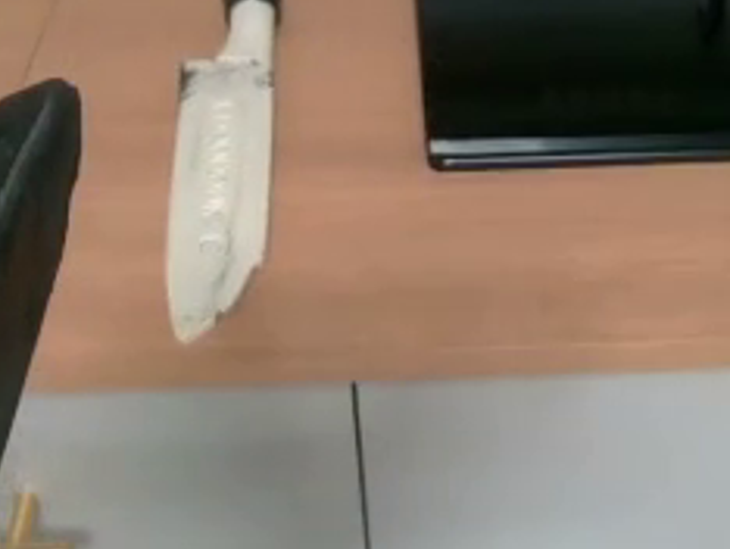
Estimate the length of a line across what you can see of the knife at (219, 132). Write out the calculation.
Real span ≈ 3.9 cm
Edge pixels: (179, 129), (269, 136)
Apparent span = sqrt((269 - 179)^2 + (136 - 129)^2) = 90 px
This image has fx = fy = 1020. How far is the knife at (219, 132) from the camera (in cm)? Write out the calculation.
Distance = focal length * real span / apparent span = 1020 * 3.9 / 90 = 44.2 cm
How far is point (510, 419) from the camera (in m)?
0.41
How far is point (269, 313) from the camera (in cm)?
38.3
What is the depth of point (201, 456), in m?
0.43
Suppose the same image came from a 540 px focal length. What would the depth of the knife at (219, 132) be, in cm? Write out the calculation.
Distance = focal length * real span / apparent span = 540 * 3.9 / 90 = 23.4 cm
